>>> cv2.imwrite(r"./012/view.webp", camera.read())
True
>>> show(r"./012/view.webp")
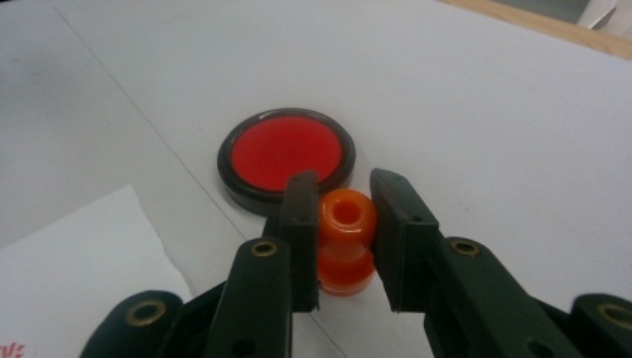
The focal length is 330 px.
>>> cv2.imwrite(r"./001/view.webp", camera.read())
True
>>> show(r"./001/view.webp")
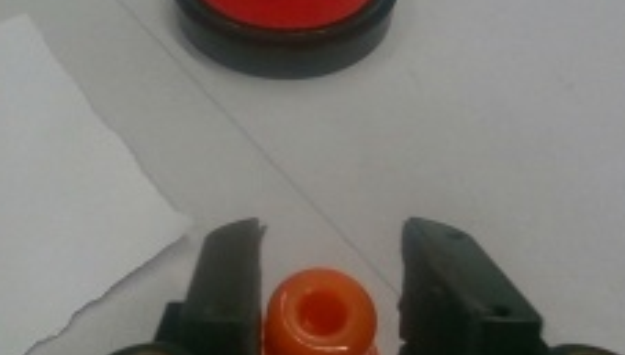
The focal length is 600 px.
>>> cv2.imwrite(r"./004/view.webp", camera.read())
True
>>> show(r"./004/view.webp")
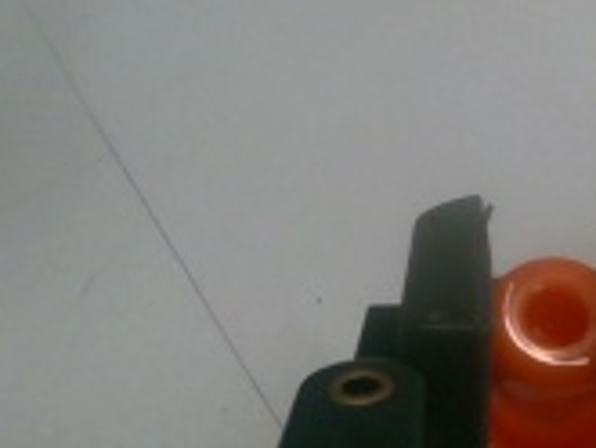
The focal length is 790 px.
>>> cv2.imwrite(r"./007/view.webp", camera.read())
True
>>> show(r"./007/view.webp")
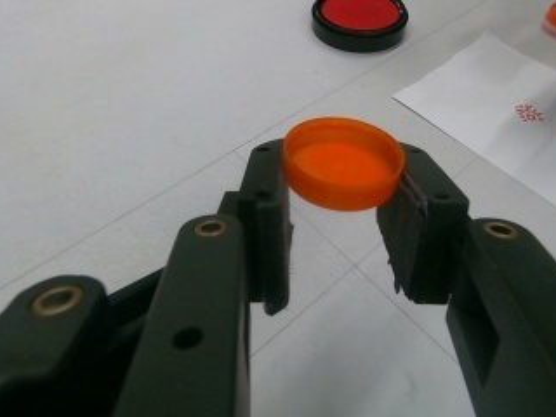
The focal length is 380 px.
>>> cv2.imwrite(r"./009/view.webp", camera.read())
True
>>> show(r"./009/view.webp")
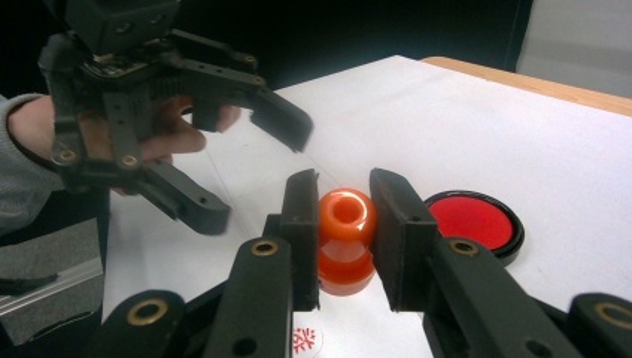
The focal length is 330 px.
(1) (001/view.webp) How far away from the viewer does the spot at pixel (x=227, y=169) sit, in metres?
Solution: 0.158
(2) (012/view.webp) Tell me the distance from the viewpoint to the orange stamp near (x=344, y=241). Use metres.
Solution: 0.087
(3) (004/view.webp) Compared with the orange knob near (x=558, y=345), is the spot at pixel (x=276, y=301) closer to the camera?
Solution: no
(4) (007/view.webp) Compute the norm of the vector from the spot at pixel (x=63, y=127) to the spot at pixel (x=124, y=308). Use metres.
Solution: 0.189
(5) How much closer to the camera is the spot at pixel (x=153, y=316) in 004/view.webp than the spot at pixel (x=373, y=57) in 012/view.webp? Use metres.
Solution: 0.059
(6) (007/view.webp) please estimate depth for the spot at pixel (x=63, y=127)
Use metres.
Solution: 0.223
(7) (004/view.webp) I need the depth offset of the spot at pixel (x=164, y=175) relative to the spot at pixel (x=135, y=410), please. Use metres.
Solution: 0.048
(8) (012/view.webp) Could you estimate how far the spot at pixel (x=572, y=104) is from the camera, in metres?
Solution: 0.208
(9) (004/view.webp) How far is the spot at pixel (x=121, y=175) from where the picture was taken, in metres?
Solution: 0.229
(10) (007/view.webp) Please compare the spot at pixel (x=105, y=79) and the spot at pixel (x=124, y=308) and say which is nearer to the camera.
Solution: spot at pixel (x=124, y=308)
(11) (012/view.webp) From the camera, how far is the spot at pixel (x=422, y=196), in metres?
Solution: 0.159
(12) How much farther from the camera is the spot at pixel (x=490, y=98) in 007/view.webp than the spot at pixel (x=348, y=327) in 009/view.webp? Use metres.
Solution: 0.040
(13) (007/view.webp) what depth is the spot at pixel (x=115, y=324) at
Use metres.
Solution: 0.067
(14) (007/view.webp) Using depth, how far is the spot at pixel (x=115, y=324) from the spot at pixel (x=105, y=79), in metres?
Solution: 0.223
